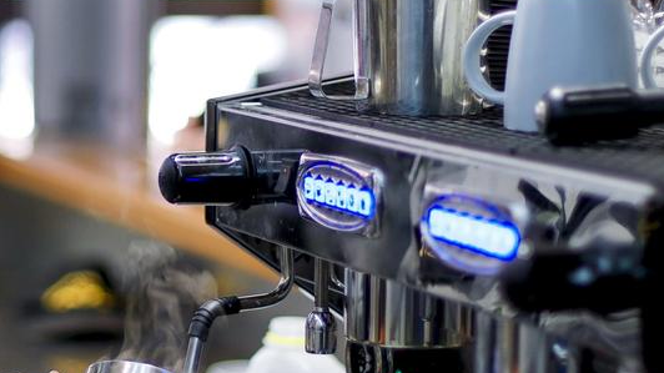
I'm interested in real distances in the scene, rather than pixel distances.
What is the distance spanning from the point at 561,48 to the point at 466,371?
45 cm

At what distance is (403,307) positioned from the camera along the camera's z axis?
111 cm

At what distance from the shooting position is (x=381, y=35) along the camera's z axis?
4.00ft

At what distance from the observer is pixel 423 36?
120cm

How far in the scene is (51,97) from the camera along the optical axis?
5.53m

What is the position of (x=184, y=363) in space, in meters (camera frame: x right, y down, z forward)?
(-0.10, 0.12, 1.24)

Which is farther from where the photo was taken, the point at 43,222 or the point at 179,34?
the point at 179,34

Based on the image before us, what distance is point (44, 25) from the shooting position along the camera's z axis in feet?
18.4

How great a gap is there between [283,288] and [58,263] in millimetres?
2498

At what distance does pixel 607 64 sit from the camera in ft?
3.48

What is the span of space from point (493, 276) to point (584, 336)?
84 mm

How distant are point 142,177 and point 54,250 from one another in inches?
10.7

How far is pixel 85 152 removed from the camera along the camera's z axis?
170 inches

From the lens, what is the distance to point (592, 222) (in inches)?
36.1

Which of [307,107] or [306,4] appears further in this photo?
[306,4]

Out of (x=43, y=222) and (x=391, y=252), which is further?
(x=43, y=222)

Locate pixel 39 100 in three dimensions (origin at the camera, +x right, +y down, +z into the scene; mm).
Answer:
(-919, -271, 5572)

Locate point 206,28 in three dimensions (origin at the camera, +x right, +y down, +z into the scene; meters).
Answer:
(-0.49, -0.62, 7.01)

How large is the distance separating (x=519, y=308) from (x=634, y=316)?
55 millimetres

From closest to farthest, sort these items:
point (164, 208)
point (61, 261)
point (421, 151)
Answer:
point (421, 151) < point (164, 208) < point (61, 261)

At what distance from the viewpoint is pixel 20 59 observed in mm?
6855

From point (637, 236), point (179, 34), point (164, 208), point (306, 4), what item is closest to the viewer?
point (637, 236)

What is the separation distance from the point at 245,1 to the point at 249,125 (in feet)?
19.1
